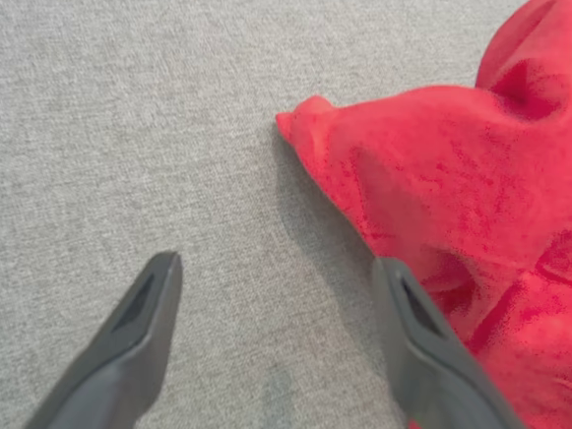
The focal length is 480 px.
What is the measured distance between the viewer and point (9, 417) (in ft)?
0.372

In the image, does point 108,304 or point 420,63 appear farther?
point 420,63

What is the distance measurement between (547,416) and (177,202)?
0.128m

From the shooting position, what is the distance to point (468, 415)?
0.236 feet

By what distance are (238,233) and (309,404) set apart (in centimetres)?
5.9

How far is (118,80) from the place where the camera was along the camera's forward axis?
0.173m

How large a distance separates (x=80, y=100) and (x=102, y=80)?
0.042ft

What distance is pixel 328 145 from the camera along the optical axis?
0.530ft

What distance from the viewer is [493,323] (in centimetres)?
13.9

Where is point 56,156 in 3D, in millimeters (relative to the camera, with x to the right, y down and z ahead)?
(-73, -18, 150)

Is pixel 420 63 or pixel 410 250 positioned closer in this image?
pixel 410 250

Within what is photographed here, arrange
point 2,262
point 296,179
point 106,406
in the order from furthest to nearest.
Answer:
point 296,179
point 2,262
point 106,406

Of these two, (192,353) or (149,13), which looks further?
(149,13)

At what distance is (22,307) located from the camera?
12.6 centimetres

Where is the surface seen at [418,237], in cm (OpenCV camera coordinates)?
(3.9, 0.7, 14.6)

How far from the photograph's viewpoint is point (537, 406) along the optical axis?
0.446 feet

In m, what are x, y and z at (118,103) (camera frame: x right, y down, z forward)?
(-0.059, -0.039, 0.168)

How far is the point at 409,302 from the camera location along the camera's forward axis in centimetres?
9.5

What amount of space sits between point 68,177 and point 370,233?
3.85 inches

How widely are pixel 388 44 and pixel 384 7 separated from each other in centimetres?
2.8

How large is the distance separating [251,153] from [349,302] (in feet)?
0.212

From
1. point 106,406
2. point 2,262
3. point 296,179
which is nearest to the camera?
point 106,406

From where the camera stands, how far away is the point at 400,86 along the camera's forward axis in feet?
0.749
